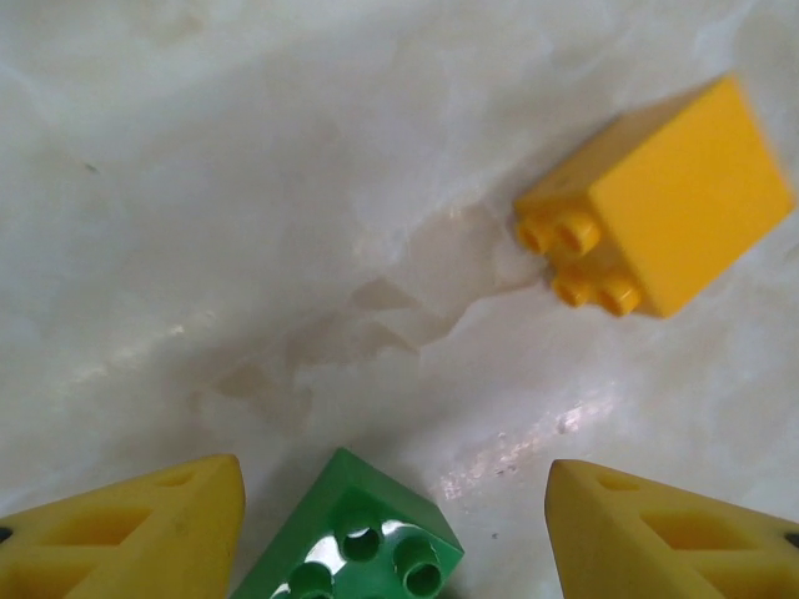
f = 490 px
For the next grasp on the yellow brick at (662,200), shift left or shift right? right
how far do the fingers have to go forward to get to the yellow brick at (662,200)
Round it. about 2 cm
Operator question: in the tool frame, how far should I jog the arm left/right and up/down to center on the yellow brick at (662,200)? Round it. right 5 cm, up 5 cm
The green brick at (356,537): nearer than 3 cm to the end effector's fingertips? yes
